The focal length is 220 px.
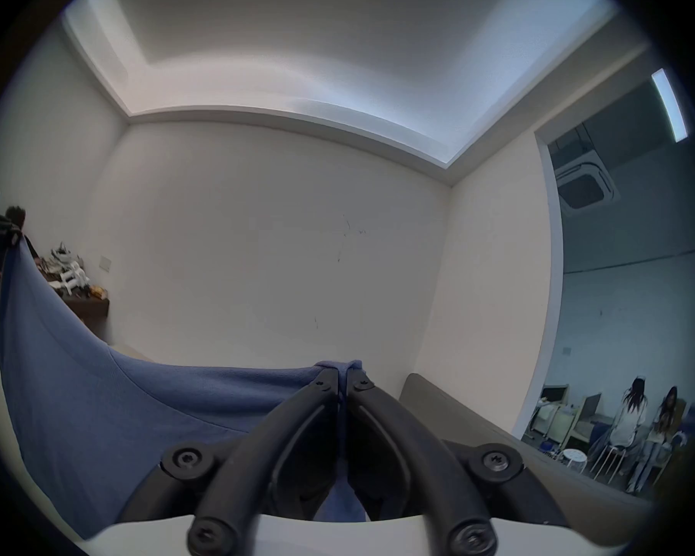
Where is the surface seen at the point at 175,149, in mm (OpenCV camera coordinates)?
(-1369, -1032, 1176)

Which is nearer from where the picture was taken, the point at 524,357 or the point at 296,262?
the point at 524,357

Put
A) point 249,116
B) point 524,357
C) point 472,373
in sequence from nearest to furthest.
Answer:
point 524,357
point 472,373
point 249,116

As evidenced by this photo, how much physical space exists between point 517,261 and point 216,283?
156.4 centimetres

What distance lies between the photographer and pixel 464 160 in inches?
45.93

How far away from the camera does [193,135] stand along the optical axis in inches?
47.66

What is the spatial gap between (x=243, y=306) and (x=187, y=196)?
0.878m

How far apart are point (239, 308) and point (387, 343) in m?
0.910

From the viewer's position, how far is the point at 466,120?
1124mm

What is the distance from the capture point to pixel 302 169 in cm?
131.1

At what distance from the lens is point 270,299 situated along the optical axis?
1205 millimetres

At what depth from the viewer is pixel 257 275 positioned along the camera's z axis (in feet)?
3.956

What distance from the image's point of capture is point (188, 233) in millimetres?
1155

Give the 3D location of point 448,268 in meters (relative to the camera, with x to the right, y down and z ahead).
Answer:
(0.637, -0.060, 1.289)

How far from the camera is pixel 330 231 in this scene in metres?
1.297

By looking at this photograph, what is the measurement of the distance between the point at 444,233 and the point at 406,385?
3.422 ft

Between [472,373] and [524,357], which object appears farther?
[472,373]

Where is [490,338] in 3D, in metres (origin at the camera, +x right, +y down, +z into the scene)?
(0.613, 0.256, 0.783)

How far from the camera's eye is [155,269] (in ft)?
3.581

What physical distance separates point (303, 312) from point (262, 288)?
28.0cm

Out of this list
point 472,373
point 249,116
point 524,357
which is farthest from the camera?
point 249,116

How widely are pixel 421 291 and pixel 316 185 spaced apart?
37.64 inches

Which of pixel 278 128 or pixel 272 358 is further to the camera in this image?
pixel 278 128
